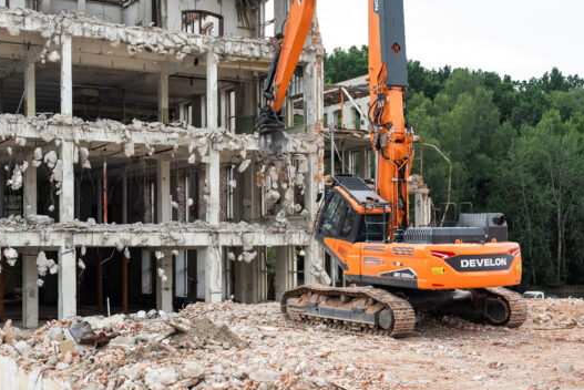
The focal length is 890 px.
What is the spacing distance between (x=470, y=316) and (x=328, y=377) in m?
6.90

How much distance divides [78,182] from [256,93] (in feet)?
32.2

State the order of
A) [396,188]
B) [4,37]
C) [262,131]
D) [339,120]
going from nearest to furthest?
[396,188]
[262,131]
[4,37]
[339,120]

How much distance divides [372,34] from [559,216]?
42.1 metres

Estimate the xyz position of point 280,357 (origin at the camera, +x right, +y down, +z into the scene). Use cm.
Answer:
(-16, 235, 1313)

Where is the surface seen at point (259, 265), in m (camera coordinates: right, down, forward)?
(-1.10, 2.39, 30.64)

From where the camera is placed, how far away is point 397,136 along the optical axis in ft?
52.5

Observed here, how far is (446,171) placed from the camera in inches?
2170

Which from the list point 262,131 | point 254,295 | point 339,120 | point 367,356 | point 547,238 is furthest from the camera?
point 547,238

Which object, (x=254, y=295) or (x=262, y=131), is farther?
(x=254, y=295)

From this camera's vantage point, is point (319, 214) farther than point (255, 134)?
No

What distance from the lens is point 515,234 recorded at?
5635cm

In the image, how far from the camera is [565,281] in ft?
186

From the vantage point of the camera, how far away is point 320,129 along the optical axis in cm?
2935

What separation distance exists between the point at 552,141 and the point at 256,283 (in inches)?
1254

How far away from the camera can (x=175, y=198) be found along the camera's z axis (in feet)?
122

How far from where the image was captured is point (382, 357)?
43.1 feet

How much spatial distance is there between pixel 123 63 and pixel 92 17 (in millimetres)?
1941

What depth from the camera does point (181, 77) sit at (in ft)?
102

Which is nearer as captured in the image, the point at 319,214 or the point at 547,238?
the point at 319,214

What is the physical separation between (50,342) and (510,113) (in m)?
60.7

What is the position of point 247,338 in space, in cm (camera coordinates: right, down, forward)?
(-77, 249, 1569)

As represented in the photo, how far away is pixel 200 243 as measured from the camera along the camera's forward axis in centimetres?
2632
